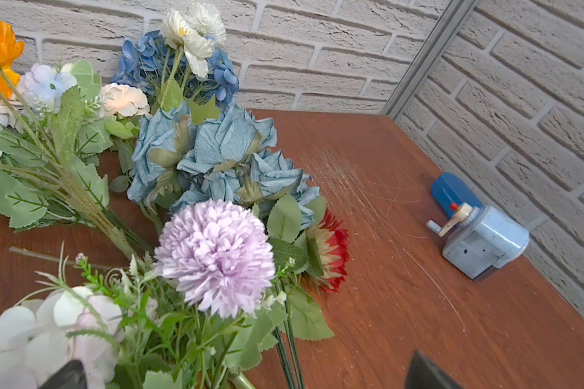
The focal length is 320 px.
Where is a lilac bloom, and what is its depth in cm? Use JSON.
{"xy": [216, 255], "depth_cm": 15.4}
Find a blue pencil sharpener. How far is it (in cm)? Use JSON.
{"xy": [482, 237], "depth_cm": 42.7}
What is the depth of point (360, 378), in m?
0.315
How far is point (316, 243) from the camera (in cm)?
33.0
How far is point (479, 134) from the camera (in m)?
0.634
